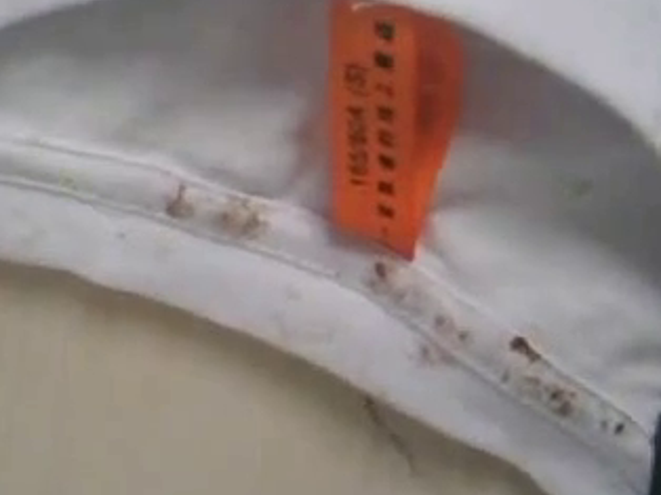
[request] How wide does the hand have to open to take the orange tag near (394,123) (mm)? Leave out the unit.
[reply] 21
